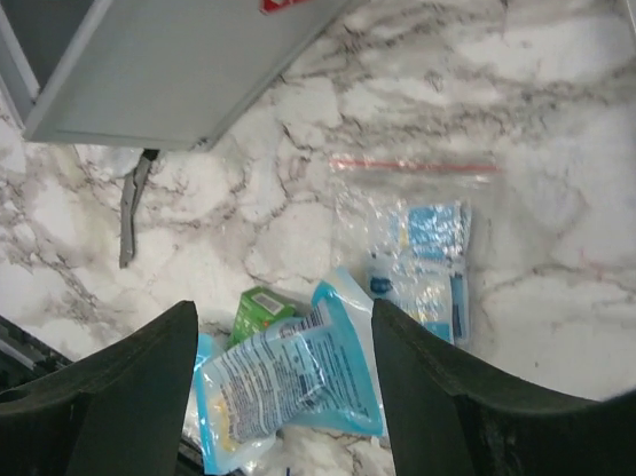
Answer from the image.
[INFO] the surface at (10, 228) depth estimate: 46 cm
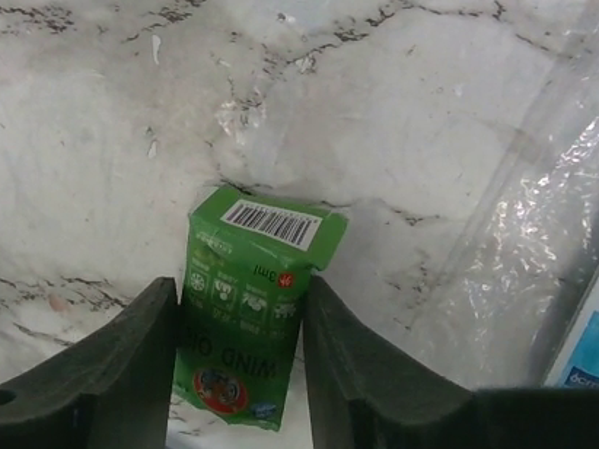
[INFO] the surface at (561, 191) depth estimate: 13 cm
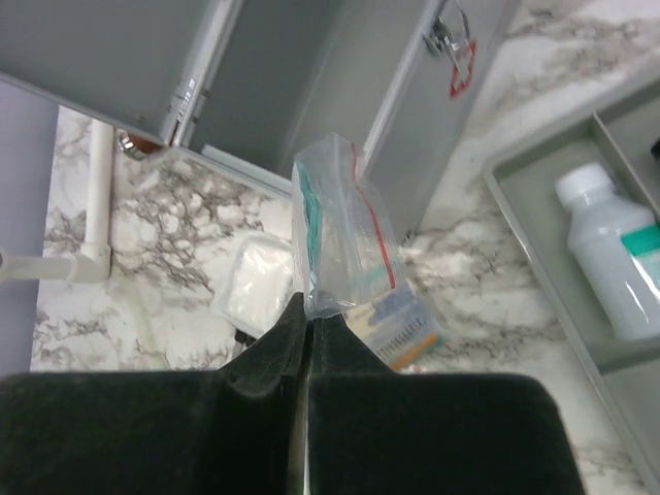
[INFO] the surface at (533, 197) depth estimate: 28 cm
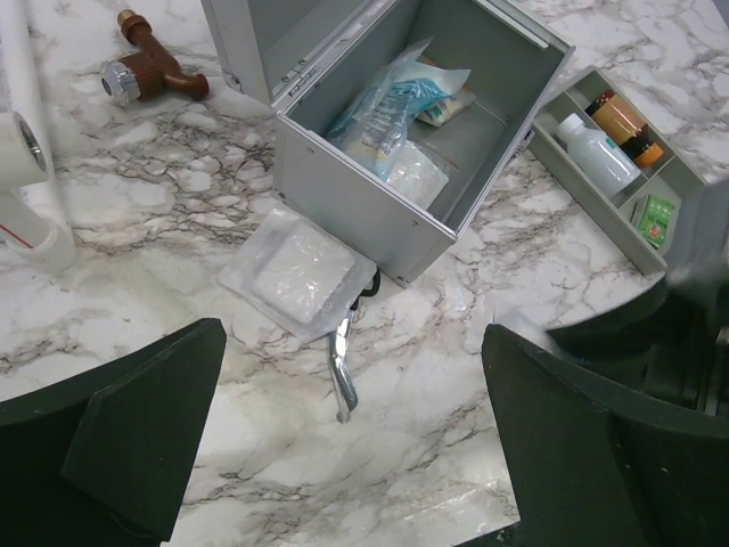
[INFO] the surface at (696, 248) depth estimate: 15 cm
